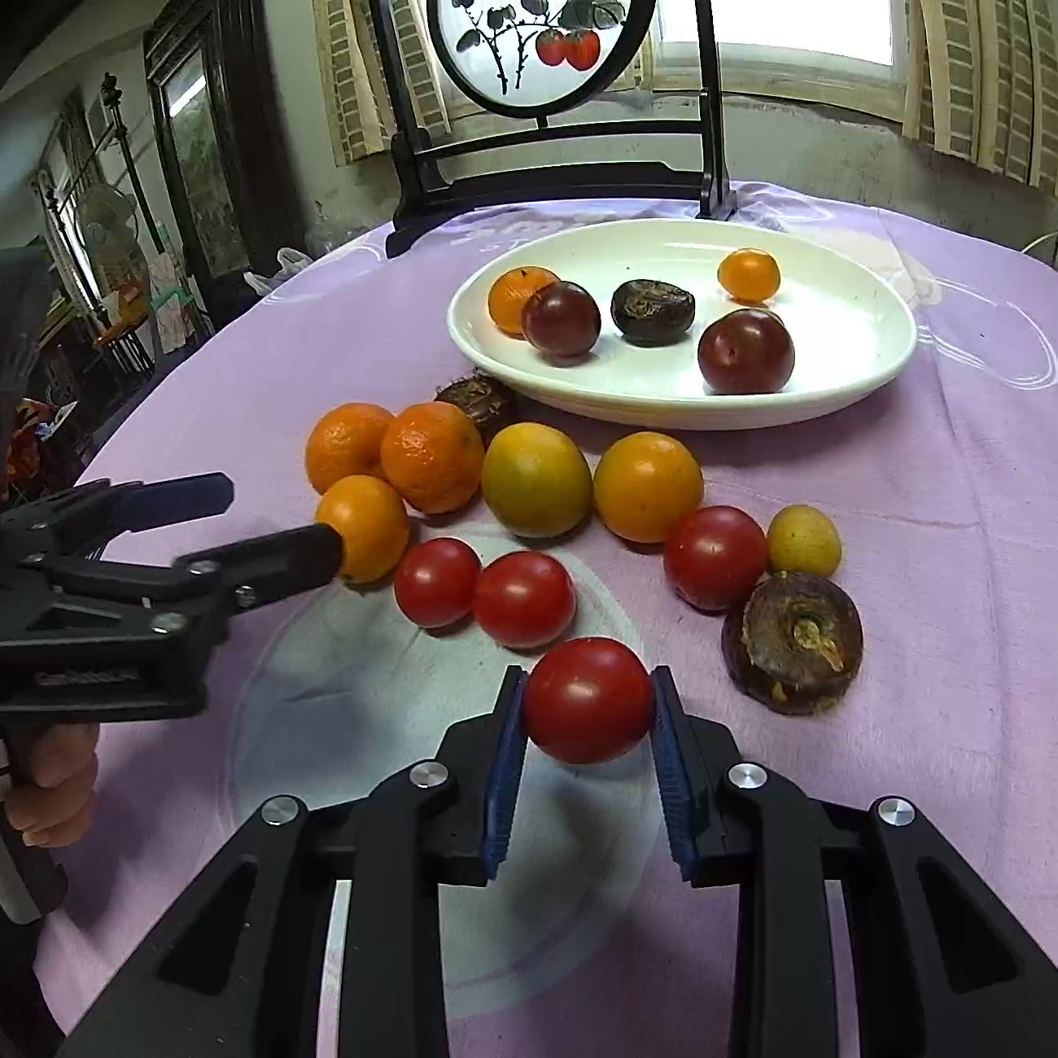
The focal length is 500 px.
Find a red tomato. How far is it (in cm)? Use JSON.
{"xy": [588, 706], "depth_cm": 10.3}
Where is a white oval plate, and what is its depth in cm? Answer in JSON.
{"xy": [851, 328], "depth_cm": 23.8}
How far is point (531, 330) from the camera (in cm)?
21.9
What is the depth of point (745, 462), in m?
0.195
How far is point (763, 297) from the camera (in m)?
0.262
